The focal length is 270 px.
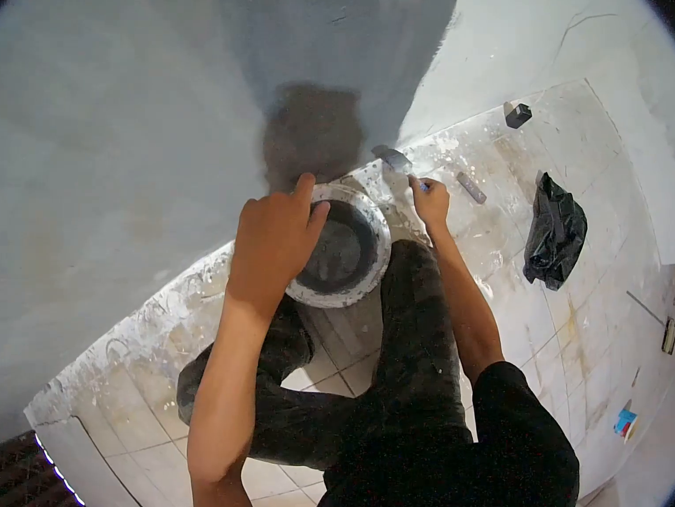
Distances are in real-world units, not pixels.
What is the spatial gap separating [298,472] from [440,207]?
96.1 cm

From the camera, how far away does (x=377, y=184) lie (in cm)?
81.7

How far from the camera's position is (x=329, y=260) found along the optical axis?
2.630 ft

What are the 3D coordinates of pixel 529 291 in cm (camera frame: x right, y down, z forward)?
(68.9, 12.5, 78.3)

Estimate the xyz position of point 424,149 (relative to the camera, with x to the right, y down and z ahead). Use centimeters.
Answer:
(29.1, -34.3, 82.1)

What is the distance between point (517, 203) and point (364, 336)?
71.1 centimetres

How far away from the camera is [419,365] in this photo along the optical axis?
0.489 metres

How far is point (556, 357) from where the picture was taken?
74.9 cm

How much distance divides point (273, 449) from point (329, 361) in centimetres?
45.9

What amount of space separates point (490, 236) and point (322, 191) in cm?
57.3

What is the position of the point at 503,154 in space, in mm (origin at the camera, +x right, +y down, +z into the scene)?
(608, -367, 809)

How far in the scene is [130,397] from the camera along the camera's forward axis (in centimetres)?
71.2

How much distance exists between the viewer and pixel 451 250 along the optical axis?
0.468 m

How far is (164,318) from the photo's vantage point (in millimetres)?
774

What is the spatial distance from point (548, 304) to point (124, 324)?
5.184 ft

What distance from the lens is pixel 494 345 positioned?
36.6 centimetres

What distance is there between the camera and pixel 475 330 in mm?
385

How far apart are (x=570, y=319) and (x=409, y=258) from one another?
826mm
